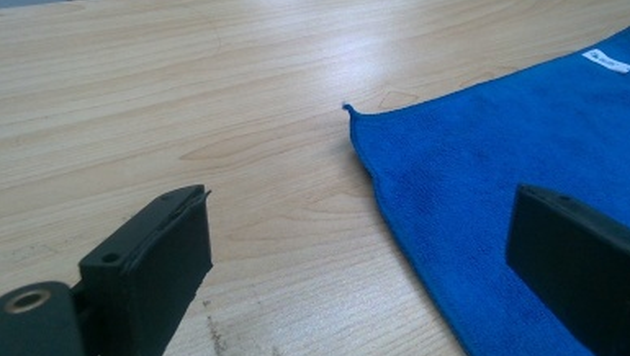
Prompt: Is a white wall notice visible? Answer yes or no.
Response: No.

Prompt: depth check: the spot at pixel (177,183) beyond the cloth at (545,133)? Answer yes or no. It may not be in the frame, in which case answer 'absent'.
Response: No.

